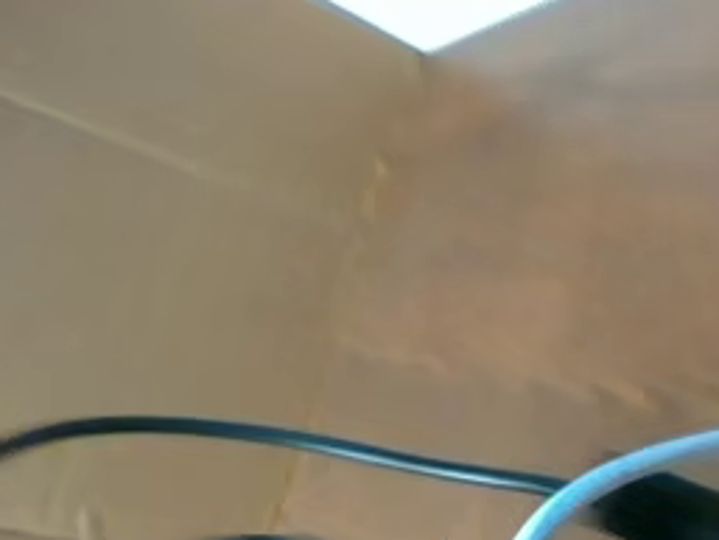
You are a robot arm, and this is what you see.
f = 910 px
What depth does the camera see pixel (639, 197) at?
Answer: 60.9 cm
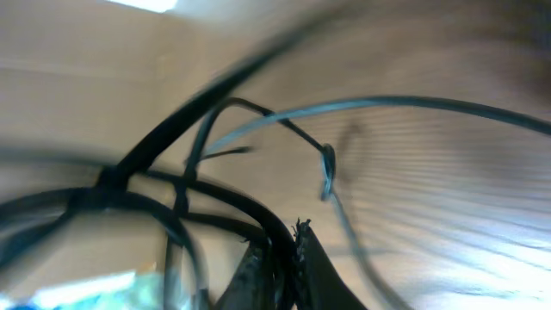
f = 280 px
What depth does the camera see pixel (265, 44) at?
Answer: 35.8 cm
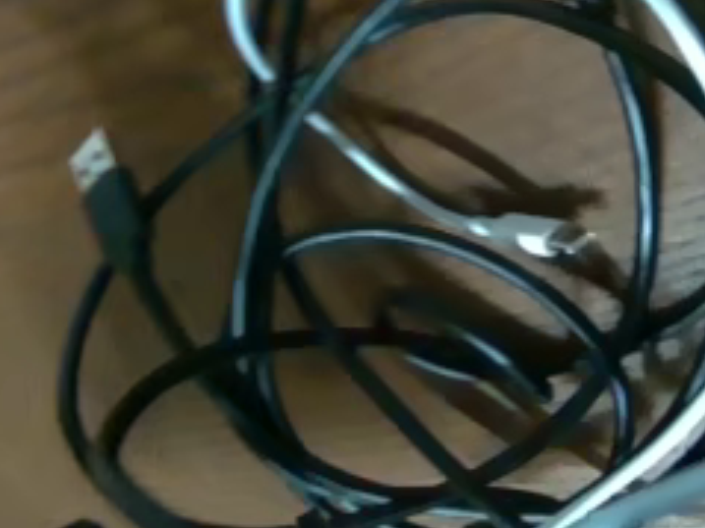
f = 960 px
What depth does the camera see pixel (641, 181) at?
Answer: 19.3 cm
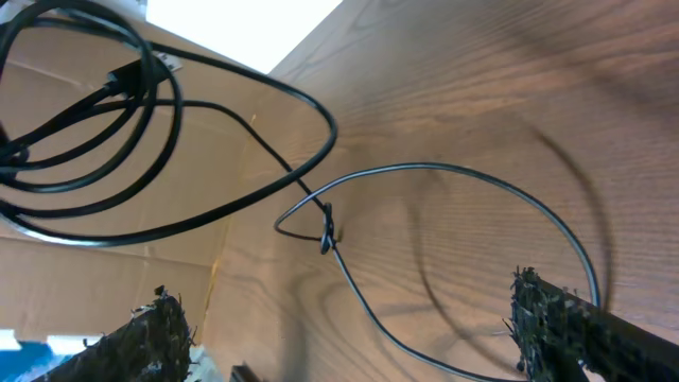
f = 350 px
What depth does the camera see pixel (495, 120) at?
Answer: 30.3 cm
